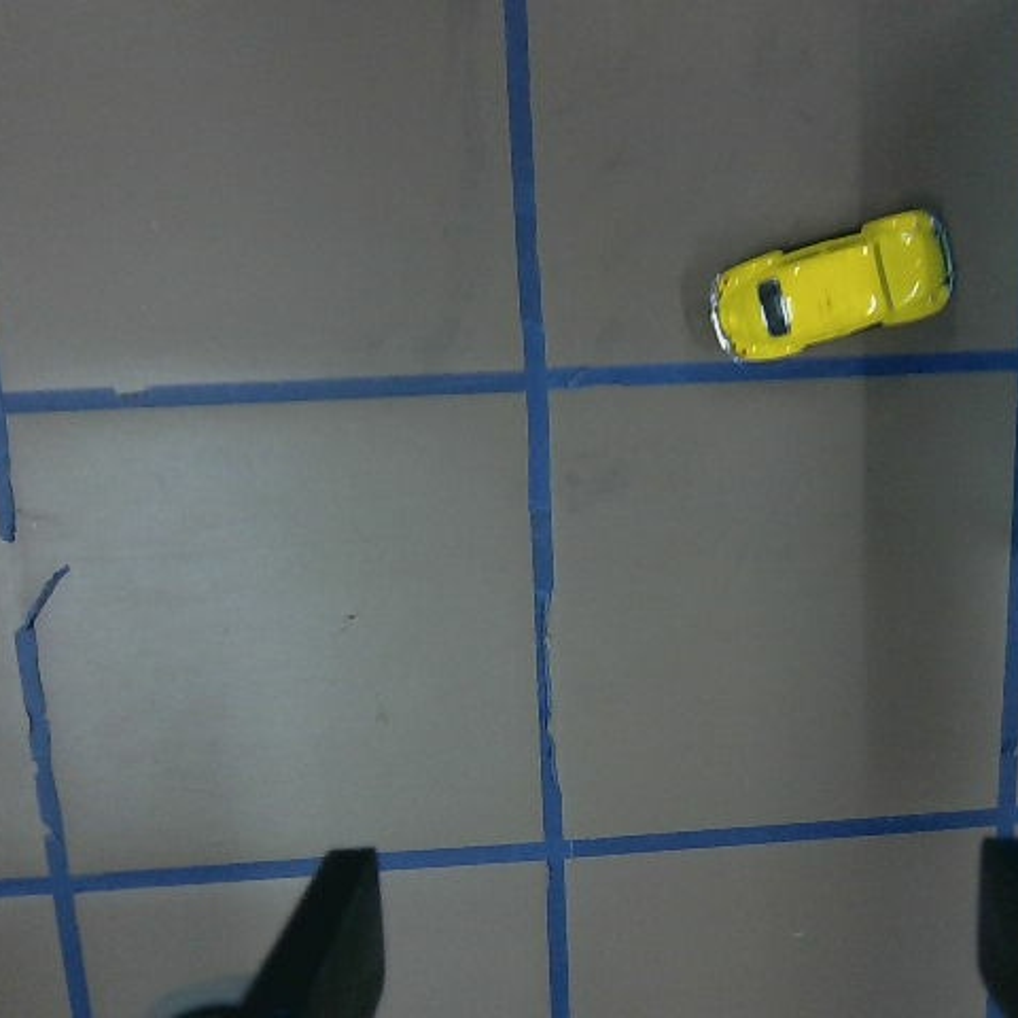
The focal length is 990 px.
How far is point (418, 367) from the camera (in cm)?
46.0
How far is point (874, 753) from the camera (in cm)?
51.3
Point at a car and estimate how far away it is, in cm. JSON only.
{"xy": [787, 302], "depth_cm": 44.2}
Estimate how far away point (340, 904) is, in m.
0.127
